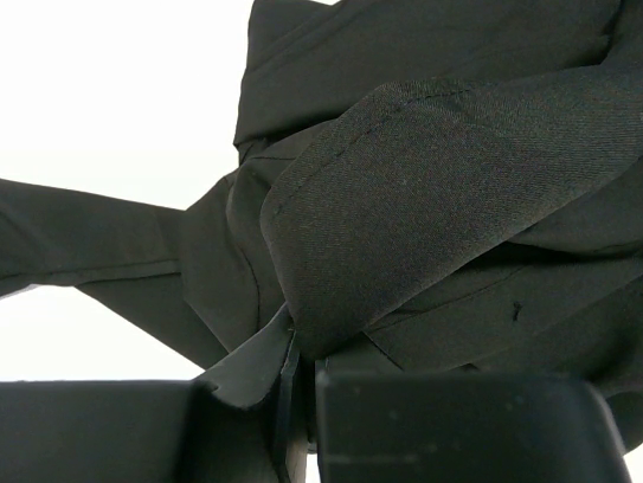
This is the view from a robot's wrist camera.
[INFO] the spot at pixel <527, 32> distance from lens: 23 cm
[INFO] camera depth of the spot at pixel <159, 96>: 30 cm
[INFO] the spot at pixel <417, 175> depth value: 11 cm
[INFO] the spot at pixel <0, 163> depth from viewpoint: 32 cm
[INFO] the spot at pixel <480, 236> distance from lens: 11 cm
